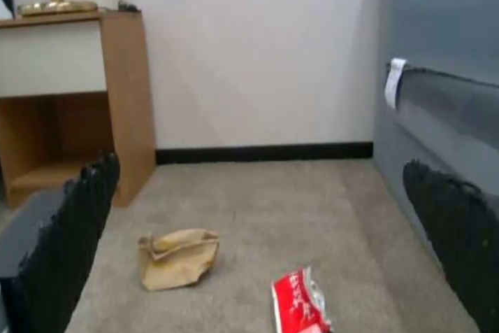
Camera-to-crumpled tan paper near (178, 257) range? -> Roughly 747 millimeters.
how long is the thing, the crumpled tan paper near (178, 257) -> Roughly 167 millimeters.
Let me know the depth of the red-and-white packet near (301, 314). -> Roughly 599 millimeters.
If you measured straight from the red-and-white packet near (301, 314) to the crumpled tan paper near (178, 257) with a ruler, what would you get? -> Roughly 286 millimeters.
